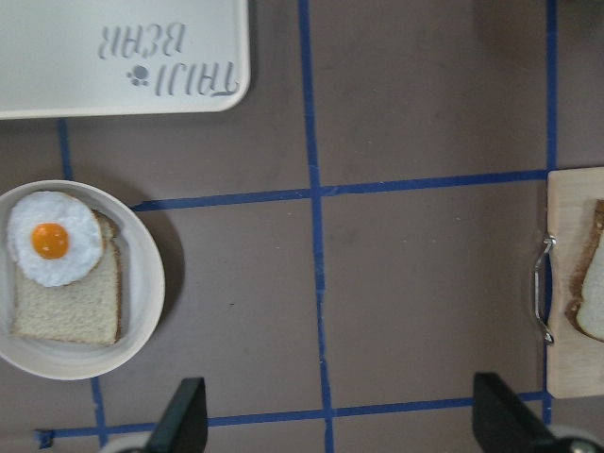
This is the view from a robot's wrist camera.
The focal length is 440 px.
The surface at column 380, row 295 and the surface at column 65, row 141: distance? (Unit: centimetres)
About 33.1 cm.

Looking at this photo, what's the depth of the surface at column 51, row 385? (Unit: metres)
About 0.432 m.

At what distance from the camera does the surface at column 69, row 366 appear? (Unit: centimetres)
About 42.7 cm.

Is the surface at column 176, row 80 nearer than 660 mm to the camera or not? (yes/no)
Yes.

